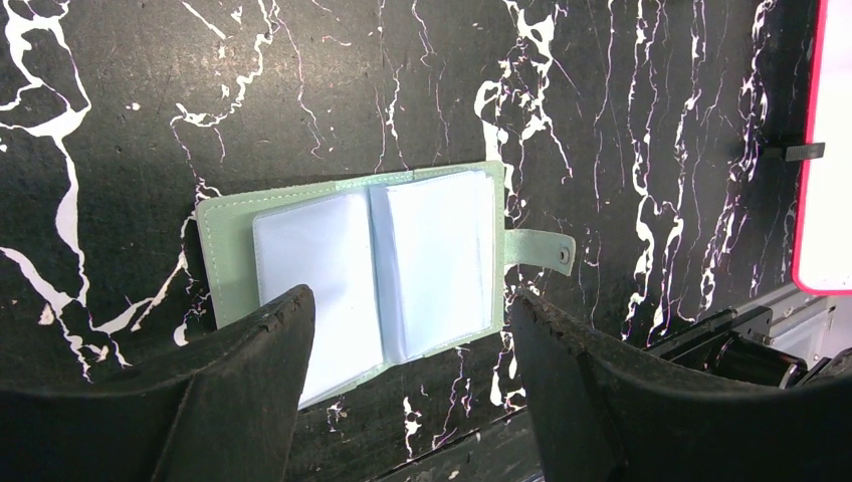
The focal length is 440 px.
Is the card holder at (347,251) leftward or rightward of the gripper?
=> Left
What forward advance puts the fingertips level with the card holder at (347,251)? Measure in centimeters. No need to be exact.
=> Around 5 cm
